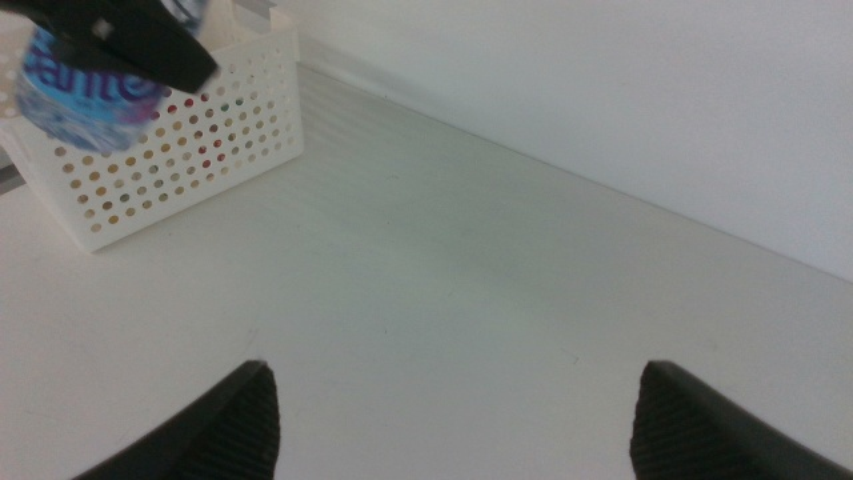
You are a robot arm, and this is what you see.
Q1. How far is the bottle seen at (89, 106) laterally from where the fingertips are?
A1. 0.157 meters to the left

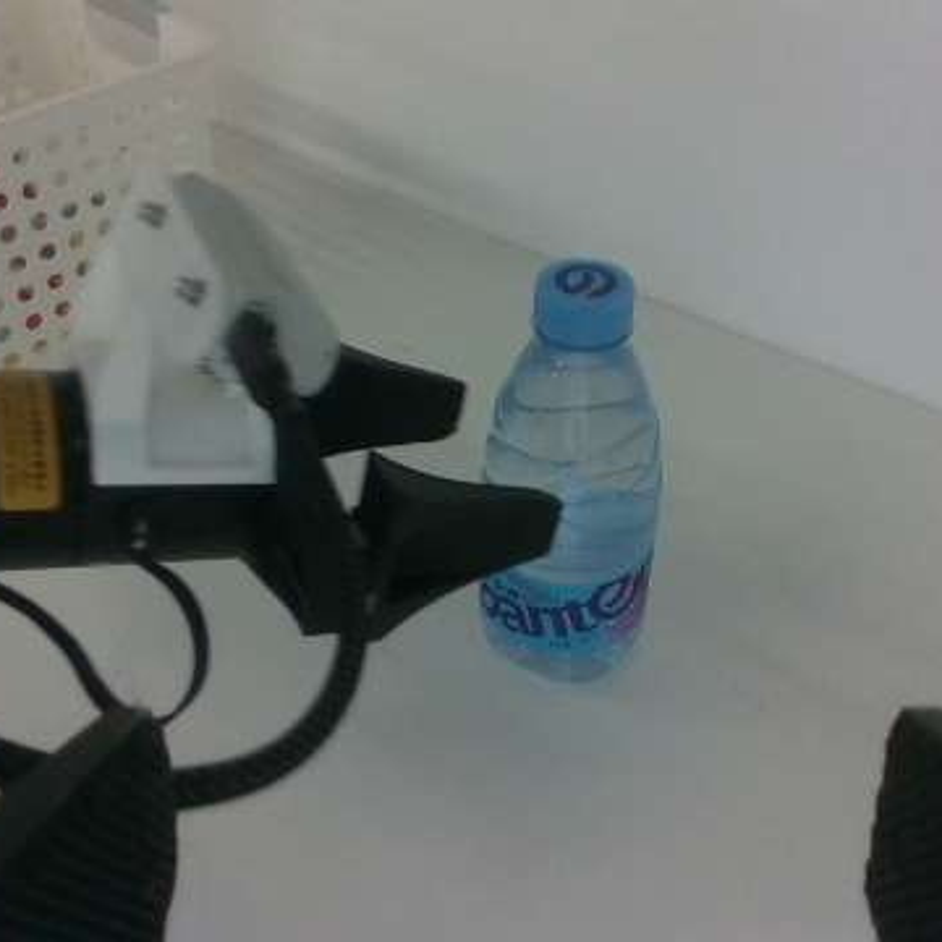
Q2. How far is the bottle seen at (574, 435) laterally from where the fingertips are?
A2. 0.025 meters to the right

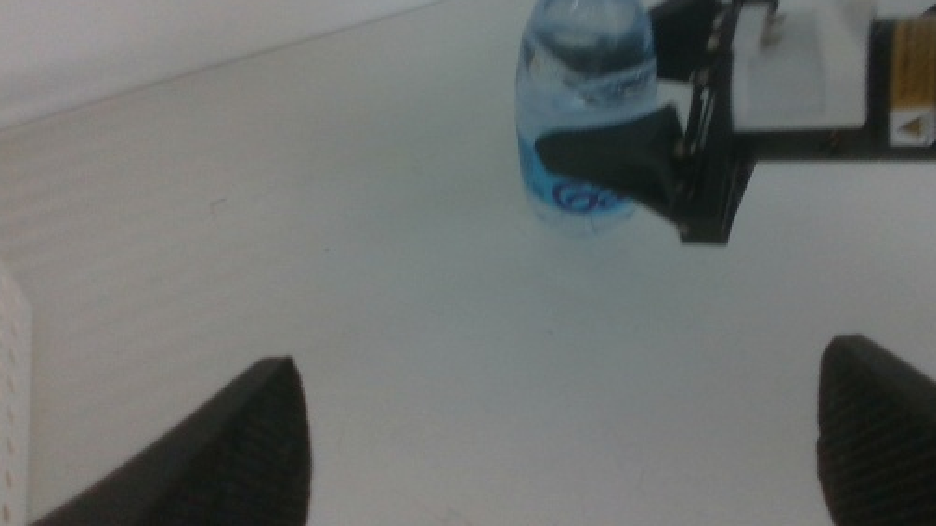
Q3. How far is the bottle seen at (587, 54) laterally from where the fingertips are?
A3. 0.014 meters to the right

